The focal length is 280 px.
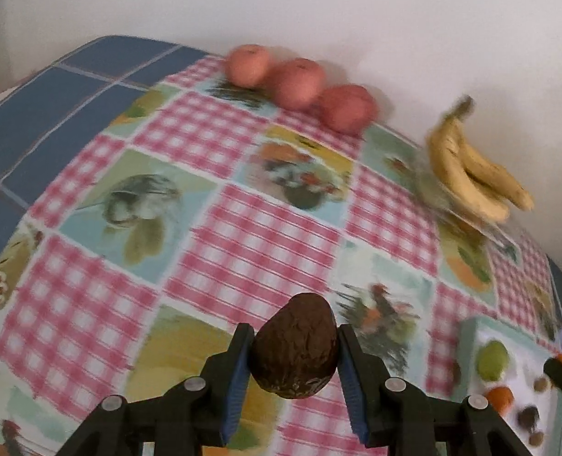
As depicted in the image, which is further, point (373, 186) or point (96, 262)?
point (373, 186)

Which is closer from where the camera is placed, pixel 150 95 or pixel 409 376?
pixel 409 376

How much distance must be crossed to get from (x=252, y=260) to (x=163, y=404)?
17.3cm

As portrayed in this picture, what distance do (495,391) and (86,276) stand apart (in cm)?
40.4

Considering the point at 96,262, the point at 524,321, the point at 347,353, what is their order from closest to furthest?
the point at 347,353 → the point at 96,262 → the point at 524,321

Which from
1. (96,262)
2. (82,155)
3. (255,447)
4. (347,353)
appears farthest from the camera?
(82,155)

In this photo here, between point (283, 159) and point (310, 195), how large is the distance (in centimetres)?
5.3

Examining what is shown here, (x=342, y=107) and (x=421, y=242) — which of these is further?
(x=342, y=107)

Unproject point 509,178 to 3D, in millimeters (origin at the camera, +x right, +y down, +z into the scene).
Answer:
(313, -79, 292)

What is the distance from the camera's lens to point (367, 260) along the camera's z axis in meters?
0.261

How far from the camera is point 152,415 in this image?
0.197 ft

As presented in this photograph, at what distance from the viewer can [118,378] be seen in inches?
5.99

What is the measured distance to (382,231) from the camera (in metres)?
0.284

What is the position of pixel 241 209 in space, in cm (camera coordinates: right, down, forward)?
(-3.6, -1.7, 25.4)

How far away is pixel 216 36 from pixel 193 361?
478mm

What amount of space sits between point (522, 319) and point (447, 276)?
0.178 meters

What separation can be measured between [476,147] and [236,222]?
1.342 feet

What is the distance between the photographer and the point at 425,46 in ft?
1.006

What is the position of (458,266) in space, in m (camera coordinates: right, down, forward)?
(0.215, 0.043, 0.292)

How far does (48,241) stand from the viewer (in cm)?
18.4

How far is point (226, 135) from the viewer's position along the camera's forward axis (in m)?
0.299

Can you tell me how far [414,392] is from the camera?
6.2cm

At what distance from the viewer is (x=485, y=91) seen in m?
0.309
